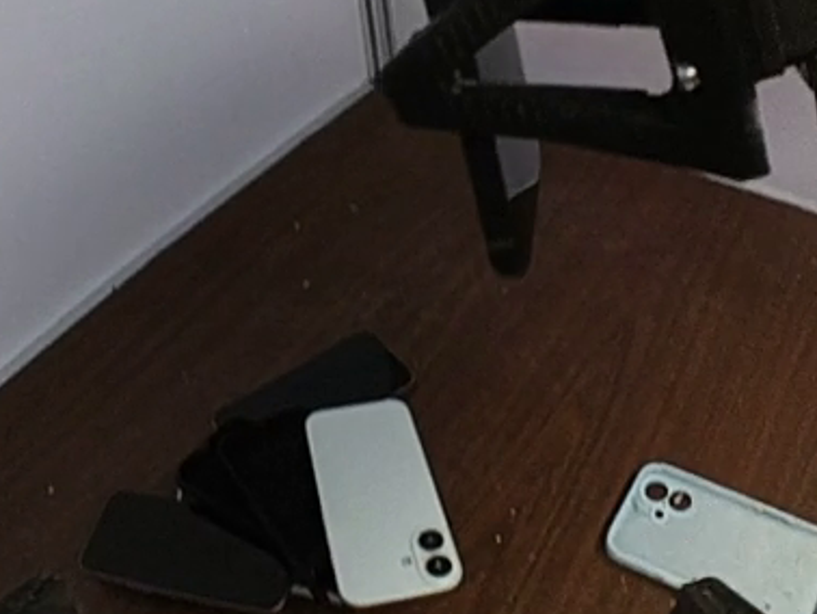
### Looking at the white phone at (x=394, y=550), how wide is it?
About 2.7in.

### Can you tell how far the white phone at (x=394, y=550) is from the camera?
About 15.4in.

